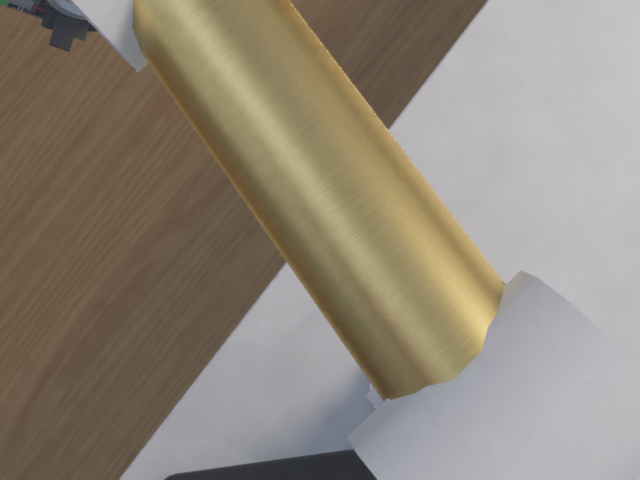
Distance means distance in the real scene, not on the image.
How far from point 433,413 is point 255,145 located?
0.481ft

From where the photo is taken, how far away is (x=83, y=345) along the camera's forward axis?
5.744ft

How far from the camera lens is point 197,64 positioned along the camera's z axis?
0.52 meters

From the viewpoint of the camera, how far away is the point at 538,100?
108.6 cm

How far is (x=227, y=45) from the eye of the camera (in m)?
0.51

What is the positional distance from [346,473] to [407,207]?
0.62m

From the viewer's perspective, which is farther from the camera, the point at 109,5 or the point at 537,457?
the point at 109,5

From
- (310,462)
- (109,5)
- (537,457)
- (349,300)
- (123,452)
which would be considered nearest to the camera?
(537,457)

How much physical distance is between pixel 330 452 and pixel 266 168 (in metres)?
0.62

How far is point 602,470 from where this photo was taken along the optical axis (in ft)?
1.46

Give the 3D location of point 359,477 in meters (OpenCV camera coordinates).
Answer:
(0.038, 0.230, 1.061)

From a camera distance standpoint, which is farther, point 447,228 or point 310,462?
point 310,462

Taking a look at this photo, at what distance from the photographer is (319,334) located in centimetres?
107.7

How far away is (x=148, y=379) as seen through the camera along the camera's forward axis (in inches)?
68.84

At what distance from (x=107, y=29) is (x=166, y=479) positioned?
0.62m

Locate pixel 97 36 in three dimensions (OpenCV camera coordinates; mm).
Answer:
(-359, -329, 1771)

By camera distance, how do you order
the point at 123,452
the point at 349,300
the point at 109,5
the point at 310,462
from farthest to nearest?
the point at 123,452
the point at 310,462
the point at 109,5
the point at 349,300

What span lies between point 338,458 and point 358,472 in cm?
2.4

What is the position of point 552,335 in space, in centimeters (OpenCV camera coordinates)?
(9.4, 3.9, 44.6)

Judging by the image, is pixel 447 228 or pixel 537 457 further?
pixel 447 228

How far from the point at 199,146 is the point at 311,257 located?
1295 mm

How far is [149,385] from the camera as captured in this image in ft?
5.74

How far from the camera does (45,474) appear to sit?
1.74m
